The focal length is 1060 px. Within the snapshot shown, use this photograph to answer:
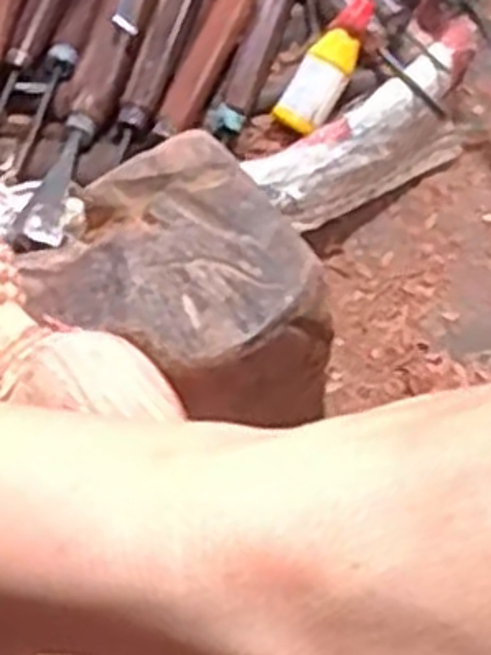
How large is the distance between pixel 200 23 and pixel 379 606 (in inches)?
17.88

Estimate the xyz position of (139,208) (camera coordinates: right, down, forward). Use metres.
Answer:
(-0.040, -0.045, 0.401)

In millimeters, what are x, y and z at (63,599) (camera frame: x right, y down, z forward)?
(-26, 39, 150)

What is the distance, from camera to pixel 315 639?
0.138 metres

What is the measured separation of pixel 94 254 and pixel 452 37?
250 mm

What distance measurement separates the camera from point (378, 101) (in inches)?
20.63

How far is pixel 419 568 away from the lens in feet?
0.437

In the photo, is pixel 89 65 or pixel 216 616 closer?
pixel 216 616

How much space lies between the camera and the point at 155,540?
149 mm

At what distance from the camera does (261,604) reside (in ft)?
0.468

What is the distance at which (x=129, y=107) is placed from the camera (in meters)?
0.520

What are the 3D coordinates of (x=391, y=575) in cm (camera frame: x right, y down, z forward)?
(1.8, 3.1, 13.4)

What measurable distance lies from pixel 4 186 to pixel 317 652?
403mm

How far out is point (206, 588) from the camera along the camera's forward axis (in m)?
0.145

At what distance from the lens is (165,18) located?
1.770ft

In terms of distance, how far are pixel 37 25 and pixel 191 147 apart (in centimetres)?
18.4

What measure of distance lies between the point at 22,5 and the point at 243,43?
0.117m

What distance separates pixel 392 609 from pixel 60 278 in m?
0.272

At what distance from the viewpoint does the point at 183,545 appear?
0.147 meters
